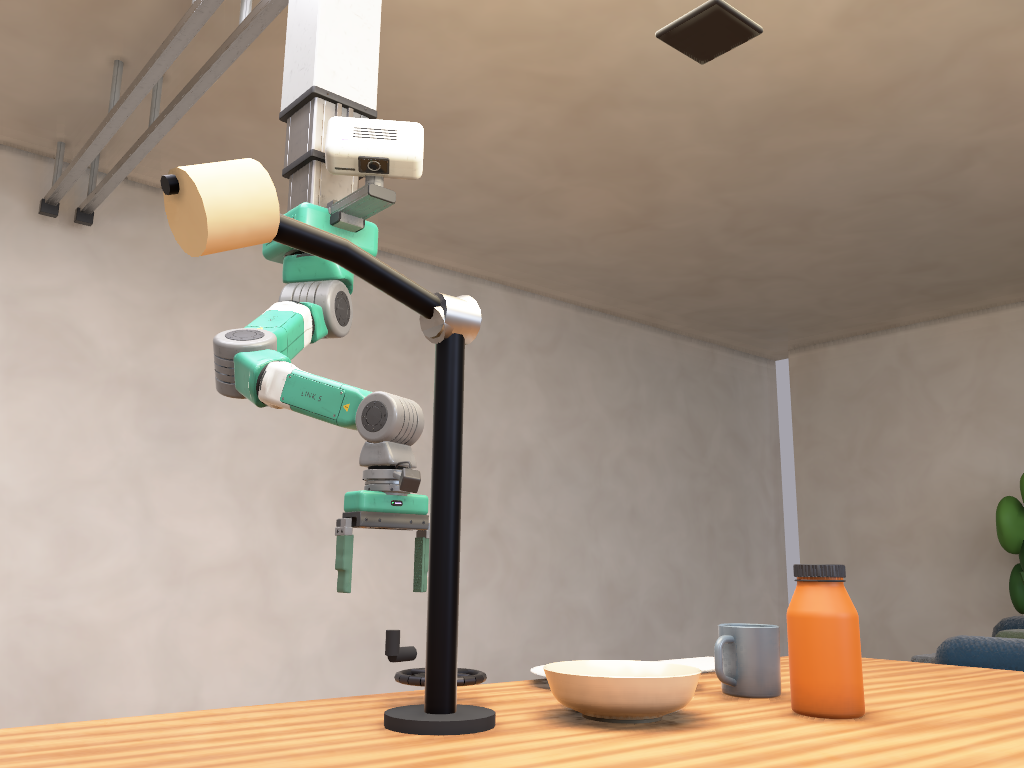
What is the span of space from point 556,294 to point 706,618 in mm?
2589

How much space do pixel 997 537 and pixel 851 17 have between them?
4059mm

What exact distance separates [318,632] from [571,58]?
2929 millimetres

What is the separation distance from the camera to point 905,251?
483.0 centimetres

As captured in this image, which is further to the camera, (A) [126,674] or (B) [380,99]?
(A) [126,674]

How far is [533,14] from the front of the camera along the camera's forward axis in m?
2.813

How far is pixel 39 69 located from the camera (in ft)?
10.358

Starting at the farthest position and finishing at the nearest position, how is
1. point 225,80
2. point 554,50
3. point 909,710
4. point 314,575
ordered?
point 314,575
point 225,80
point 554,50
point 909,710

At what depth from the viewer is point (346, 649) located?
4.392 meters

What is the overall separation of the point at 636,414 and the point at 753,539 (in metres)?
1.557

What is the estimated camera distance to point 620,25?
9.397ft

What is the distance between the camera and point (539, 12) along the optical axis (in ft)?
9.195

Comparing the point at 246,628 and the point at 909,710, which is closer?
the point at 909,710

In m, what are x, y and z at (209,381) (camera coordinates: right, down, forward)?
(-1.443, -0.012, 4.148)

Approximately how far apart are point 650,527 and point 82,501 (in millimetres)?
3646

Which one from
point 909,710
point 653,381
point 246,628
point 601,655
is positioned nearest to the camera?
point 909,710

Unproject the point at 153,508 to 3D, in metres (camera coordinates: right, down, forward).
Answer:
(-1.605, 0.557, 3.892)

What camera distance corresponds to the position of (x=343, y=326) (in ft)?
5.738

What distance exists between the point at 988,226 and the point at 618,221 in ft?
6.246

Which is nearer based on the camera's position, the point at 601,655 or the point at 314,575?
the point at 314,575

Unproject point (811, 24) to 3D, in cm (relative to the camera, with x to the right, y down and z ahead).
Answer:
(98.1, -117.7, 284.8)

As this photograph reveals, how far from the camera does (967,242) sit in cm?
468.9

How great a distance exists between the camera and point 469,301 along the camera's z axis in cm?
106.5
